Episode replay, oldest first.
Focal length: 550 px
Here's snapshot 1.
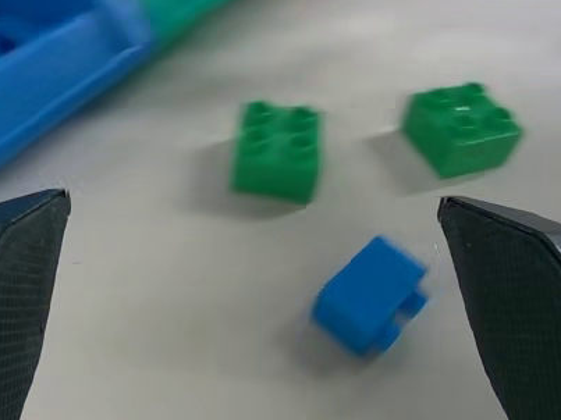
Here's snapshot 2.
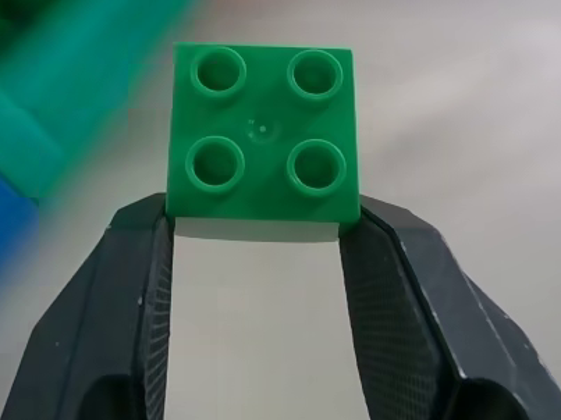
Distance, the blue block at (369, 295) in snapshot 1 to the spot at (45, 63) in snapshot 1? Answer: The estimated distance from the spot at (45, 63) in snapshot 1 to the blue block at (369, 295) in snapshot 1 is 5.3 inches.
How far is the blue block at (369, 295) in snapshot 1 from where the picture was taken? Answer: The camera is separated from the blue block at (369, 295) in snapshot 1 by 6.7 inches.
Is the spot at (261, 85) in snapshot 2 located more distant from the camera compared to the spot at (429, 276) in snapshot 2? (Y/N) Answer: Y
